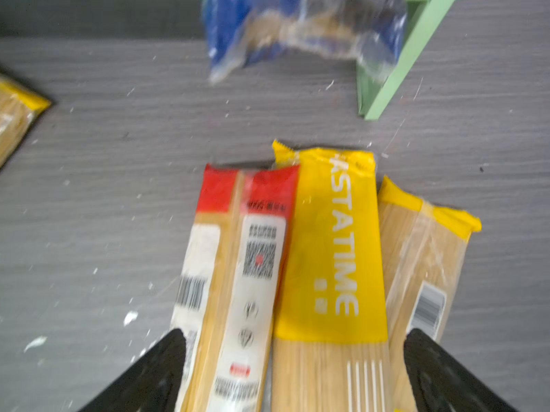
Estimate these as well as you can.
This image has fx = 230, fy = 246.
Once the image is turned upside down by a half-turn rotation, is the yellow spaghetti pack at [331, 358] on the left or right of the red-ended pack at [235, 252]? left
If the camera's view of one object were obstructed by the other after lining them up, which would be getting obstructed, the blue-ended pack at [253, 29] or the yellow spaghetti pack at [331, 358]? the yellow spaghetti pack
Suppose a cable pulls the blue-ended pack at [253, 29] and the red-ended pack at [235, 252] toward the lens at the same speed. Does the red-ended pack at [235, 252] arrive first? no
Turn the image a quarter turn anticlockwise: which of the yellow spaghetti pack at [331, 358] or the red-ended pack at [235, 252] is then nearer the right-hand edge? the yellow spaghetti pack
Rejecting the object shown higher in the frame, which of the yellow spaghetti pack at [331, 358] or the red-ended pack at [235, 252] would be chosen? the yellow spaghetti pack
Does moving the yellow spaghetti pack at [331, 358] leftward, as the camera sees it, eat into the gap between it and the red-ended pack at [235, 252]? yes
